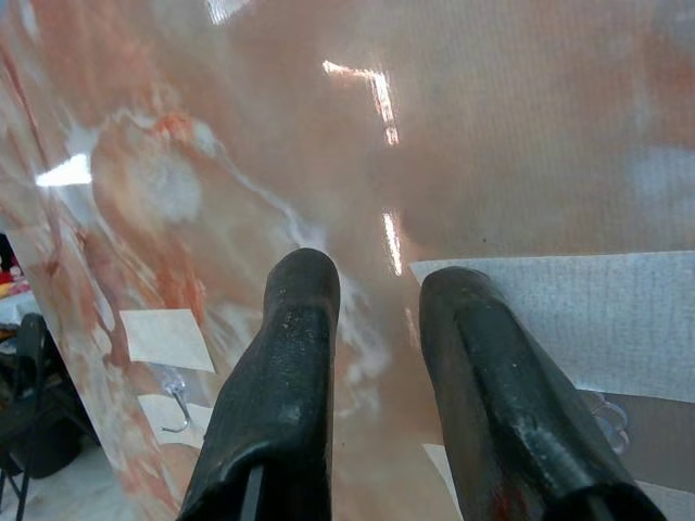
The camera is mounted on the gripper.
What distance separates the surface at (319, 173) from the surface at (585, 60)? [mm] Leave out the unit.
76
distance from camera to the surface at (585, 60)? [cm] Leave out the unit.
8.5
